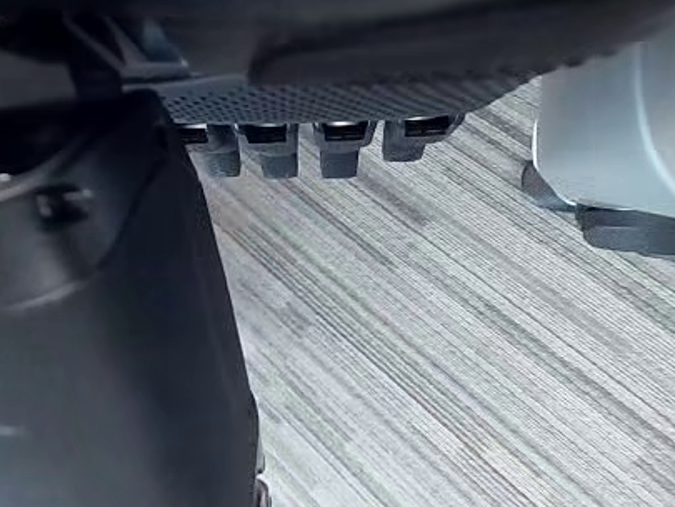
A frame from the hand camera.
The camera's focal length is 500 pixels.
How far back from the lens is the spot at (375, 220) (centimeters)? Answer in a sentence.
The range from the camera to the spot at (375, 220) is 67.0 cm.
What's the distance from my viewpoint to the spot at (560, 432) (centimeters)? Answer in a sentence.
From where the picture was taken, the spot at (560, 432) is about 61.7 cm away.
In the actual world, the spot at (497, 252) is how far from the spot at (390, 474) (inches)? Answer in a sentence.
In the real scene, the spot at (497, 252) and the spot at (390, 474) are separated by 13.7 in, point to point.
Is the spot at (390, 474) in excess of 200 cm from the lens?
nope
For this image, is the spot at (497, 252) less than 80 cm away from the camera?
yep
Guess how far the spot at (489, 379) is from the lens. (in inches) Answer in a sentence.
The z-distance from the camera to the spot at (489, 379) is 25.3 in.
